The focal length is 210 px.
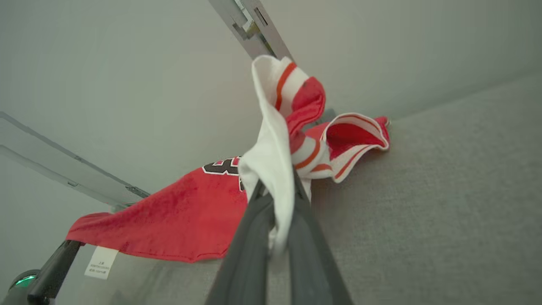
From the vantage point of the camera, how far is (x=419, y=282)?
0.474 feet

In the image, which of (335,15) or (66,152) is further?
(66,152)

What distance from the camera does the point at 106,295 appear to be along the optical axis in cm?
34.0

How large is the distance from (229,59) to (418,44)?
37.2 centimetres

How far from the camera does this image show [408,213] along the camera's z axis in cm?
18.0

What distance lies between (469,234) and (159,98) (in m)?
0.658

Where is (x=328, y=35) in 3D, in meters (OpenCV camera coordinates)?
(0.114, -0.221, 0.391)

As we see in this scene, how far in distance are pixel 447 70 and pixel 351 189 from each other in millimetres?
368

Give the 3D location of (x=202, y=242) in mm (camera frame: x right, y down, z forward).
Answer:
(-88, 121, 276)

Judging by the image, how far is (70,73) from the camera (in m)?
0.559

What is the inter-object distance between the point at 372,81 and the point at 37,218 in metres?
1.351

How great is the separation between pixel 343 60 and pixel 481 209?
1.153 feet

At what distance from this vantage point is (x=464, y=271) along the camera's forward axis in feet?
0.445

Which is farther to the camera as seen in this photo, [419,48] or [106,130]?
[106,130]

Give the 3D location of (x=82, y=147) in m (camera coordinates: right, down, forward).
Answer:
(-0.769, -0.017, 0.840)

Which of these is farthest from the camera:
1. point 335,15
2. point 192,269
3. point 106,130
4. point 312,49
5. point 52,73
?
point 106,130

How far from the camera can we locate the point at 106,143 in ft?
2.590

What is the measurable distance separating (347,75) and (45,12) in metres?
0.689

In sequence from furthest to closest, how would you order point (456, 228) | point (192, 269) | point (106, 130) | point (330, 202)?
point (106, 130), point (192, 269), point (330, 202), point (456, 228)

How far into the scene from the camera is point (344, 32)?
0.382 metres

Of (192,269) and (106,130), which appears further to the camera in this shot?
(106,130)

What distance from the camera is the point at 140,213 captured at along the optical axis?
28.0cm

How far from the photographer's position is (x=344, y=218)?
0.682 feet
